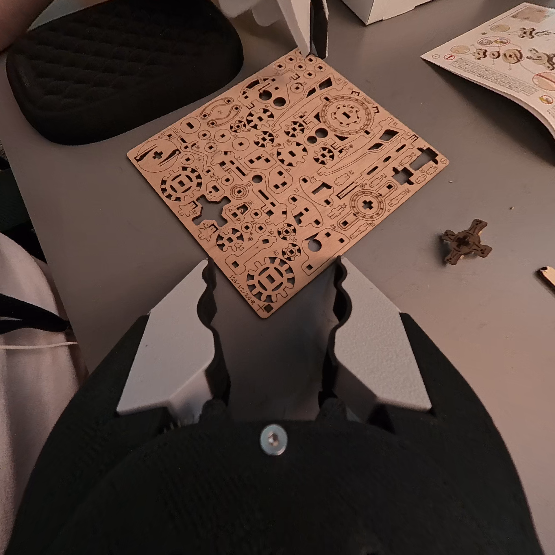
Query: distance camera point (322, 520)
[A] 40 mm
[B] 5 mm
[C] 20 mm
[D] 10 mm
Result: [A]
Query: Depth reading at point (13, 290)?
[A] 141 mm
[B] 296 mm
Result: [A]
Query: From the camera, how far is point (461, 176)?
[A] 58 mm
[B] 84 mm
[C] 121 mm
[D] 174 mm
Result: [D]
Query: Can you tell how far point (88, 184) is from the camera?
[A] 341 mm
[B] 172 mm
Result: [B]
